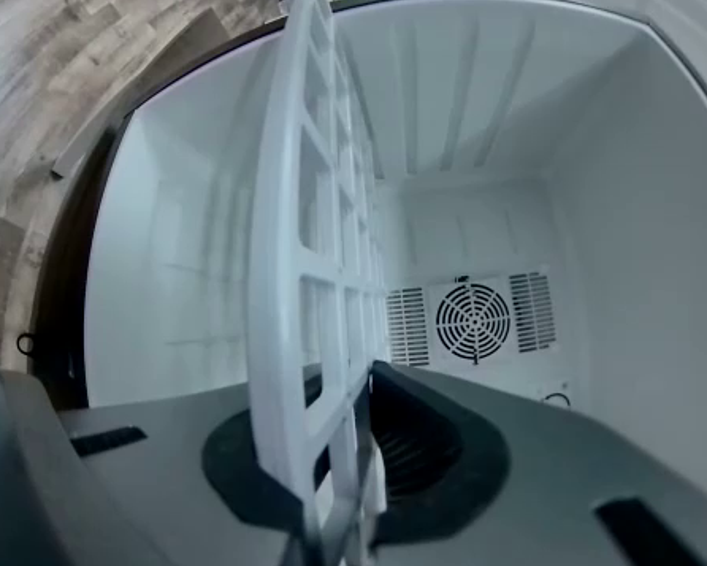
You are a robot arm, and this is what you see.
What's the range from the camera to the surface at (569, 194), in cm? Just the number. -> 19.4
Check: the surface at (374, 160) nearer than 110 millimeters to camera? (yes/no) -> No
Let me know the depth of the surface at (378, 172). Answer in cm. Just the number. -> 24.3
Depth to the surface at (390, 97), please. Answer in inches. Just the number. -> 5.6
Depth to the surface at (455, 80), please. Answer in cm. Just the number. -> 12.3
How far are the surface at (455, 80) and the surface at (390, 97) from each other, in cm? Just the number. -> 4.9
